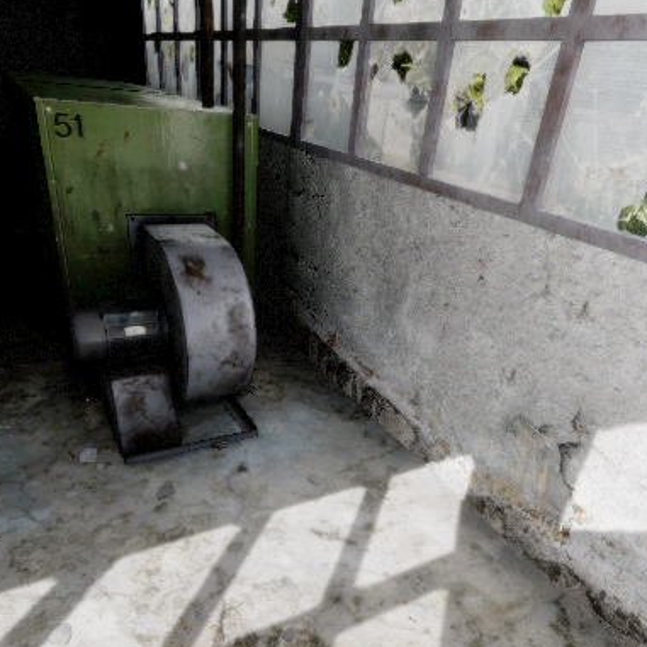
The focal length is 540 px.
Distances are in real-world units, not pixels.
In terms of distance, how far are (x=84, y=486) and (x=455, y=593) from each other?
336cm

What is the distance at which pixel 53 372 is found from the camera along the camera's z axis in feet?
21.8

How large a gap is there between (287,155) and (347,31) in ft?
5.89

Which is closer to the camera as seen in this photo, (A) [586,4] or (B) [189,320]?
(A) [586,4]

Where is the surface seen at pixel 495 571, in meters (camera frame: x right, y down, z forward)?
(1.43, 2.06, 4.23)

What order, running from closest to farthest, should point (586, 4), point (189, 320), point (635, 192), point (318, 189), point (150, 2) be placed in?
1. point (586, 4)
2. point (189, 320)
3. point (318, 189)
4. point (150, 2)
5. point (635, 192)

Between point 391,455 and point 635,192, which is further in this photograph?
point 635,192

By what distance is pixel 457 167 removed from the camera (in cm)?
2502

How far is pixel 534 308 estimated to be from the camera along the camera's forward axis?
13.7ft

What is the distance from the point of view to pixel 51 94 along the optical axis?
5590 mm

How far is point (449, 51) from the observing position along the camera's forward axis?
15.9 feet

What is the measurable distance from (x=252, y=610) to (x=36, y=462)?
8.76 feet

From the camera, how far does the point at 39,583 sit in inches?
150

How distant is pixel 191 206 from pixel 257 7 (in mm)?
3617

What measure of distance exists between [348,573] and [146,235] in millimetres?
3714

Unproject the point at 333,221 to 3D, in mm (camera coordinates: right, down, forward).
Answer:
(134, -1161, 6681)

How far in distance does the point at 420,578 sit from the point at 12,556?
10.4ft

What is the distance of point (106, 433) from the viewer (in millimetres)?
5580

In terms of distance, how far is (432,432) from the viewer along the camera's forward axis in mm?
5377

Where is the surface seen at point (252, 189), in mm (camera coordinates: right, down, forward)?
(-762, -1408, 6194)

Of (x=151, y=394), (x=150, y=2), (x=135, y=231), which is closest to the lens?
(x=151, y=394)

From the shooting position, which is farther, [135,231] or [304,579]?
[135,231]

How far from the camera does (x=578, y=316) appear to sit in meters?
3.83
